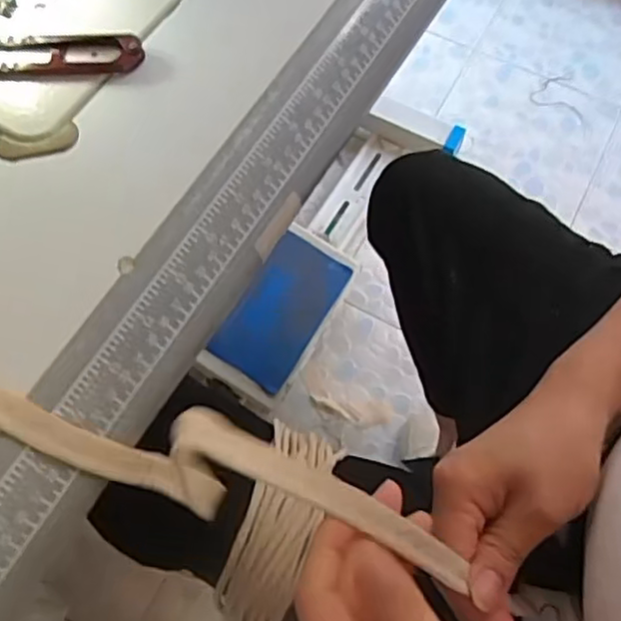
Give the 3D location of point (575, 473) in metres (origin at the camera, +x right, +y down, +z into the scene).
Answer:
(0.133, 0.081, 0.347)

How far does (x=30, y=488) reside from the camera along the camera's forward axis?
0.916 feet

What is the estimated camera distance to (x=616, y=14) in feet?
4.417

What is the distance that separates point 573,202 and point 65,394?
3.567ft

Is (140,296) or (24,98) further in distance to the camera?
(24,98)

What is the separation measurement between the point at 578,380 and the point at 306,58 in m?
0.229

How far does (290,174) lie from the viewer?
343 millimetres

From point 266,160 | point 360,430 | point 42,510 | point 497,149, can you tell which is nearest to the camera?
point 42,510

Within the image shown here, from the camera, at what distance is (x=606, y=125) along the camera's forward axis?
1279mm

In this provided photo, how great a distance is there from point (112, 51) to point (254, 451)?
22.6cm

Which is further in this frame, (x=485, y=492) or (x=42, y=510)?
(x=485, y=492)

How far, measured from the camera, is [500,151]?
4.055 ft

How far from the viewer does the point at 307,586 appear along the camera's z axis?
277mm

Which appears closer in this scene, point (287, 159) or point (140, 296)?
point (140, 296)

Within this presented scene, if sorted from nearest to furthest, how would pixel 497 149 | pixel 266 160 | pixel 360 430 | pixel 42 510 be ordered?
pixel 42 510 → pixel 266 160 → pixel 360 430 → pixel 497 149

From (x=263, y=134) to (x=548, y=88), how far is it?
3.718 feet

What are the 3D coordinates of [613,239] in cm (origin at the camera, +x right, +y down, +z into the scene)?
(51.5, -12.3, 114.2)

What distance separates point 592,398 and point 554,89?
3.628 feet

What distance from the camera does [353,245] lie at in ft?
3.741

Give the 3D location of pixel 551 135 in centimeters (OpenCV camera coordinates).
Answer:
(45.9, -33.5, 126.0)

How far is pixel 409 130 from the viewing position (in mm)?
1160

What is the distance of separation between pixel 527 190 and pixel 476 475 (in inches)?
37.41

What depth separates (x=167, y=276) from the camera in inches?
12.16
